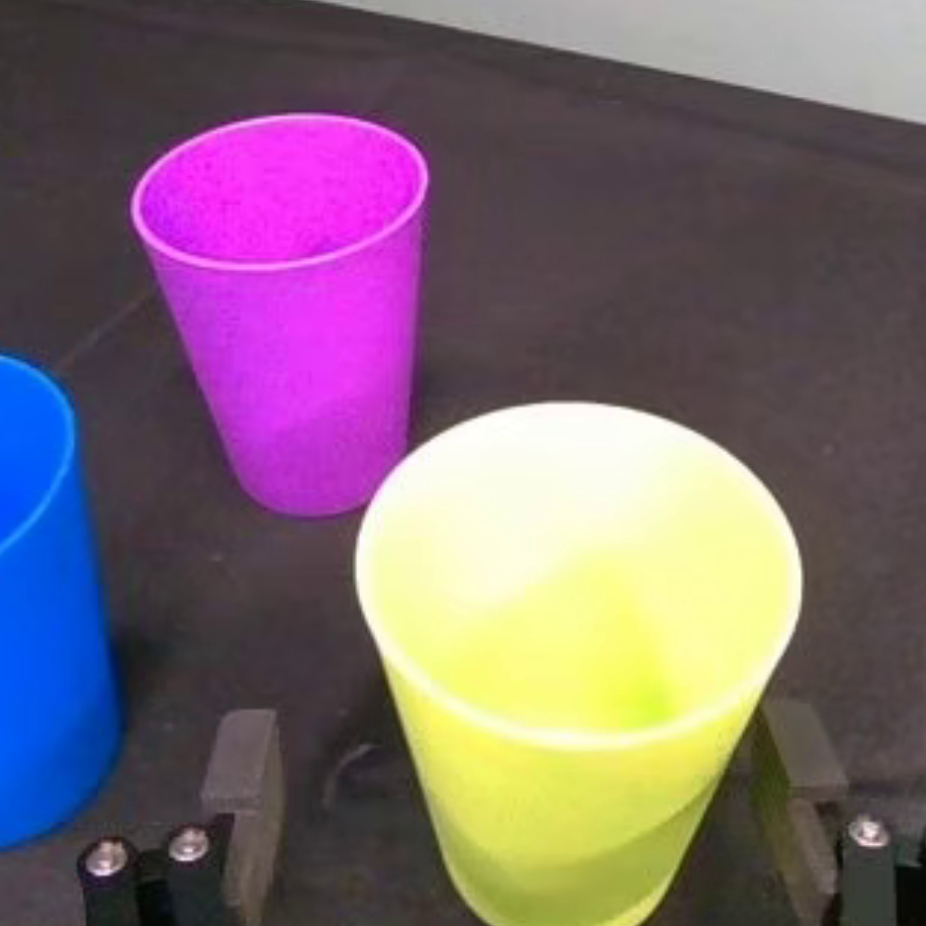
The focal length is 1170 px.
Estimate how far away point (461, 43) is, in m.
0.489
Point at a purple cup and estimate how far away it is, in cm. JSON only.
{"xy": [283, 227], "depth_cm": 28.9}
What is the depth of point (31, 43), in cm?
51.1
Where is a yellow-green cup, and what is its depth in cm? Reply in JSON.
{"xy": [580, 577], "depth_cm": 20.9}
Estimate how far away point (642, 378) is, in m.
0.325
